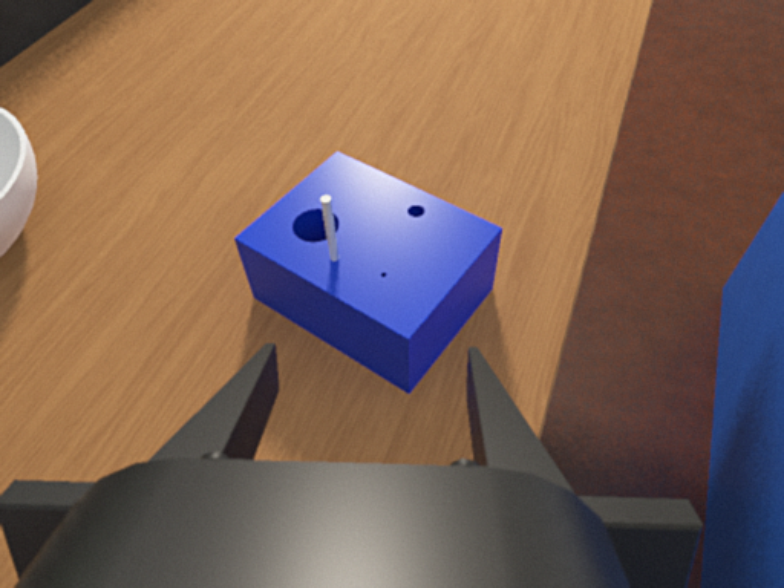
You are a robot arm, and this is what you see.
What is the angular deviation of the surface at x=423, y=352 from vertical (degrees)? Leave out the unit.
0
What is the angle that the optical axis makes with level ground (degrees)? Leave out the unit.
52
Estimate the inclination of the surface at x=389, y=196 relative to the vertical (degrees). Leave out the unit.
90
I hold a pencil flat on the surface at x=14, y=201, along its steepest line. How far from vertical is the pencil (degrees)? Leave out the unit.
7
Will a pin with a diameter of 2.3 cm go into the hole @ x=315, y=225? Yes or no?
Yes
